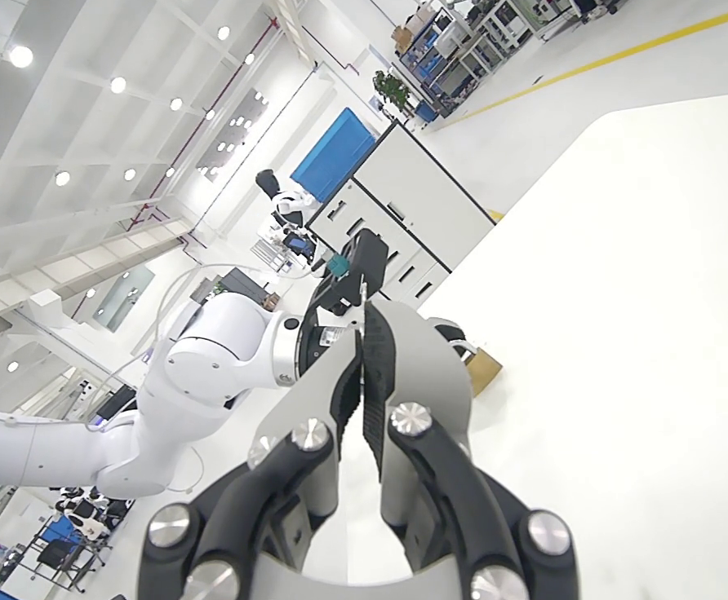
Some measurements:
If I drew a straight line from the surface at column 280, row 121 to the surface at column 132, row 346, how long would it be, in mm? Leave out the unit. 4449
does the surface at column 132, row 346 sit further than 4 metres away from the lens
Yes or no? Yes
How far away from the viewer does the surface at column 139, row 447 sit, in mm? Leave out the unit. 472
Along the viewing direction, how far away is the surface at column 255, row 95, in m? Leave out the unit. 6.490
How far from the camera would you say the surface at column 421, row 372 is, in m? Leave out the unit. 0.104
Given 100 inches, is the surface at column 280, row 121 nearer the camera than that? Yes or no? No
